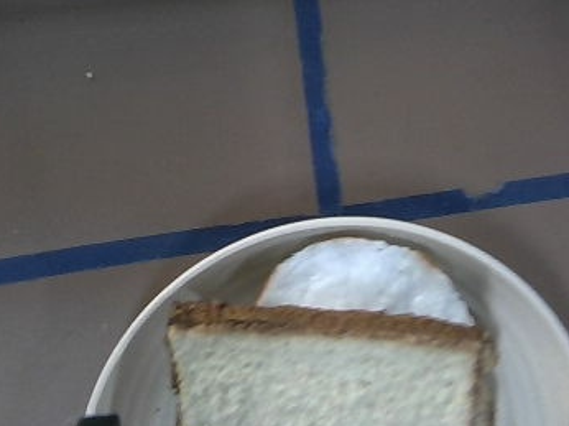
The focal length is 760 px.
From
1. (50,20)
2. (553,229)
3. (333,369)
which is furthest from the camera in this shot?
(553,229)

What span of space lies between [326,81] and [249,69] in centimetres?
3.1

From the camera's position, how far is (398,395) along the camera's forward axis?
270 millimetres

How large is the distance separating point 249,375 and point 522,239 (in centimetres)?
12.5

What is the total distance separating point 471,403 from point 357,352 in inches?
1.70

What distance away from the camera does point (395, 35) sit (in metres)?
0.296

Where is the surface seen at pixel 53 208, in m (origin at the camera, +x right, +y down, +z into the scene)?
(-0.090, -0.002, 0.299)

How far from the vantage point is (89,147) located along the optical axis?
296mm

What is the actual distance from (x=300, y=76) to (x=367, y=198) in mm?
56

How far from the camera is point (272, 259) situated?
0.983 feet

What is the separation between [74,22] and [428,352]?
0.178 metres

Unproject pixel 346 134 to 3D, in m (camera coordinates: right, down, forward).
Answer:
(0.024, -0.031, 0.302)

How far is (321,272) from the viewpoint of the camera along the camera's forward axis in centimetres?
28.6

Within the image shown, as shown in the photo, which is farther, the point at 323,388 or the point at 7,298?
the point at 7,298

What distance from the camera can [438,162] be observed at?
1.003 feet

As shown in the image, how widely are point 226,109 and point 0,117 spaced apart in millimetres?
86

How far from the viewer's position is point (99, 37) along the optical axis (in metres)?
0.290

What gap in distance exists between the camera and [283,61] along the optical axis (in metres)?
0.295

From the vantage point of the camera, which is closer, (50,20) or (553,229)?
(50,20)

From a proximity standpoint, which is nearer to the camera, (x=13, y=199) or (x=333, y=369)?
(x=333, y=369)

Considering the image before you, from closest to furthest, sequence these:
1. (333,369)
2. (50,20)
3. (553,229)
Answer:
(333,369) < (50,20) < (553,229)

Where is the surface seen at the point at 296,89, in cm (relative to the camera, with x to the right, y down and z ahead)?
(0.5, -4.8, 29.7)

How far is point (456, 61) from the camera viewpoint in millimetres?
299
